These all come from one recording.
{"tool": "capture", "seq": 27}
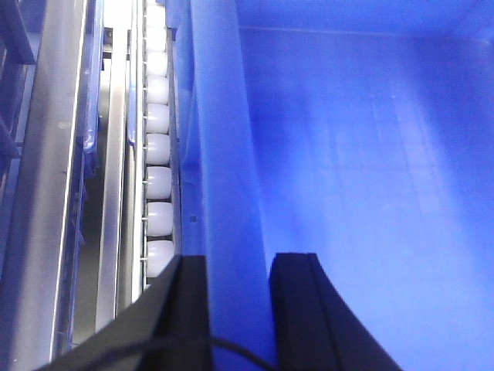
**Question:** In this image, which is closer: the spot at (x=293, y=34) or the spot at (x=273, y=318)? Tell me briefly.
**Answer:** The spot at (x=273, y=318), it seems.

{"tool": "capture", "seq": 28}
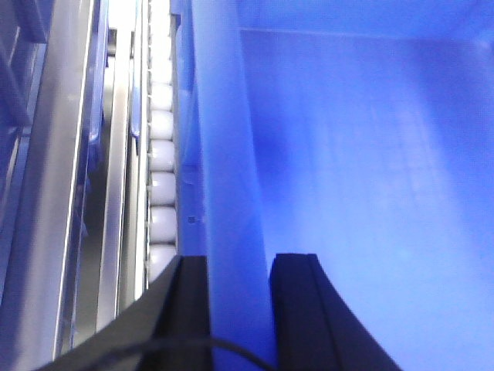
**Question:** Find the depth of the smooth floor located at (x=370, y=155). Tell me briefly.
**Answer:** About 31.0 centimetres from the camera.

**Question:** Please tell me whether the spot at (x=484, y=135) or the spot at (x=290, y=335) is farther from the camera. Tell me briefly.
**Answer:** The spot at (x=484, y=135) is more distant.

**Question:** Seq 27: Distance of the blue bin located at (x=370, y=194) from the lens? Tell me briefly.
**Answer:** The depth is 29.5 centimetres.

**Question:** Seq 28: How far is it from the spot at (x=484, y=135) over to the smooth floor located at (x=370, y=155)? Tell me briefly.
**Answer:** It comes to 11.3 centimetres.

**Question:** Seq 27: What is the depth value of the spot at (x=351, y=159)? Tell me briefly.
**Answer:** That's 30.4 centimetres.

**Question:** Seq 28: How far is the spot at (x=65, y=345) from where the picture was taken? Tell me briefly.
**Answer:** About 27.6 centimetres from the camera.

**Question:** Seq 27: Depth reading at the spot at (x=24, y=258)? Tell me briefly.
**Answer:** About 27.3 centimetres from the camera.

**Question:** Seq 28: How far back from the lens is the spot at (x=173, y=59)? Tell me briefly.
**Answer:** About 40.0 centimetres from the camera.

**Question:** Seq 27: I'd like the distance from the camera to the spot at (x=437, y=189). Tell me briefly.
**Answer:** Roughly 30.6 centimetres from the viewpoint.

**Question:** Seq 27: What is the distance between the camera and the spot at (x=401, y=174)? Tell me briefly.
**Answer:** It's 30.8 centimetres away.

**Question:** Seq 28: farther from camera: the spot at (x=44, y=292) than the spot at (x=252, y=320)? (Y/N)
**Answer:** Y

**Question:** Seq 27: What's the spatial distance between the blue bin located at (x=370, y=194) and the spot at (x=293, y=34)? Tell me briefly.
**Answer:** Estimated: 15.4 centimetres.

